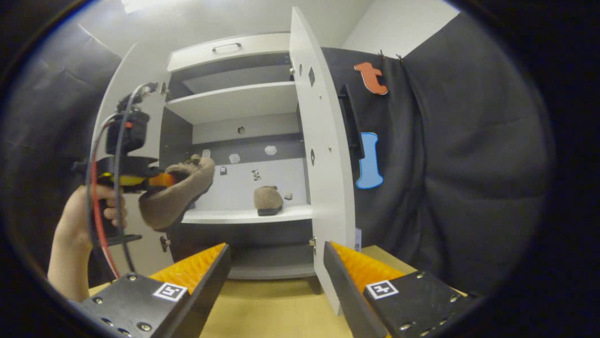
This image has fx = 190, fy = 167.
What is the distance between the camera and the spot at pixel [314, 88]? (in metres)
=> 0.315
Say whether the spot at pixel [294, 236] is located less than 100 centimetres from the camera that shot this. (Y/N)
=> Y.
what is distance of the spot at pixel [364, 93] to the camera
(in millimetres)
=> 908
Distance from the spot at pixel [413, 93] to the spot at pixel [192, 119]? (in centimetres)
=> 131.1
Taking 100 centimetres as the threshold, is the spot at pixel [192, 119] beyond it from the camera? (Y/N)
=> N.
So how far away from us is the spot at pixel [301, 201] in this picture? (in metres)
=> 0.755
